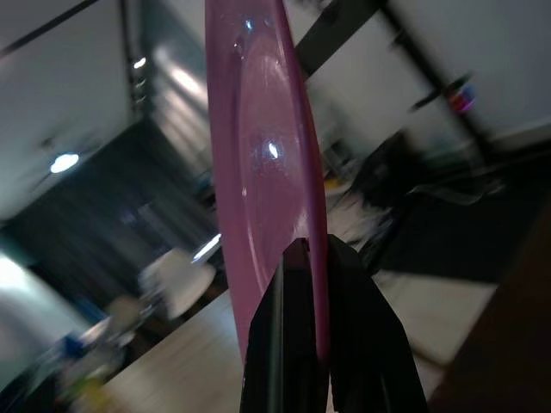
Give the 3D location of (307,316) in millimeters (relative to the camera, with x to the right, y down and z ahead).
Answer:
(6, 23, 70)

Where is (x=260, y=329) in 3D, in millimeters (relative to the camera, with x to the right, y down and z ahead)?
(-3, 26, 69)

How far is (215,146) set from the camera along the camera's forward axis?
0.202 m

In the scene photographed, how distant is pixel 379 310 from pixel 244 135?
0.423ft

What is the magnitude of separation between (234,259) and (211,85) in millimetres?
97

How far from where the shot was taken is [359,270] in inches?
3.20

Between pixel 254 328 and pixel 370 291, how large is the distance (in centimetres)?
2.7

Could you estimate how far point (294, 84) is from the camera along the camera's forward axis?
7.6cm

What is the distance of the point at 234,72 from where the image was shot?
17.6cm

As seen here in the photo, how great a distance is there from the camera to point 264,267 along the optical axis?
174 mm

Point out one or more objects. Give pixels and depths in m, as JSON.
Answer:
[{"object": "pink plate", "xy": [258, 172], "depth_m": 0.172}]

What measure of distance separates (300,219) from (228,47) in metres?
0.094

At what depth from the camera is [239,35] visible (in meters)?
0.160

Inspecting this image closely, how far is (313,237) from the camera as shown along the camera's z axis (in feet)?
0.253

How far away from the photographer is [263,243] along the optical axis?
174 millimetres
